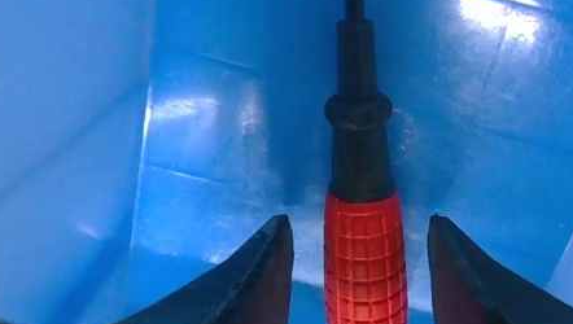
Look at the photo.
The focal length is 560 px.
Measure the screwdriver @ (x=362, y=280) to the spot at pixel (x=110, y=162), straight line. Give it in cm. No need to be exact. Say it as you would aloud.
=> seven centimetres
Measure the spot at pixel (x=166, y=66) to the spot at pixel (x=399, y=243), straight line. Give it in cm. No need to be exact. Say it as you would aloud.
=> seven centimetres
Measure the spot at pixel (x=68, y=160) to the spot at pixel (x=384, y=301), straight line. Give it in cm. No need to be exact. Say it as you would aloud.
=> eight centimetres
Measure the spot at pixel (x=370, y=312) to the spot at pixel (x=192, y=88), straight line. Give it in cm. No need to be exact. Say it as you would aloud.
=> seven centimetres
How far away from the viewer does the spot at pixel (x=166, y=66) sit? Give it in cm. No need to be exact. Say it as you would aloud.
=> fifteen centimetres
How far back from the lens is the screwdriver @ (x=362, y=280)? Give it in cm. No need to be exact. Say it as you would aloud.
=> fourteen centimetres
How far is the spot at pixel (x=192, y=88) from me, looking through this camera? Give it in cm. No need to be exact. Say it as you would aloud.
=> fifteen centimetres
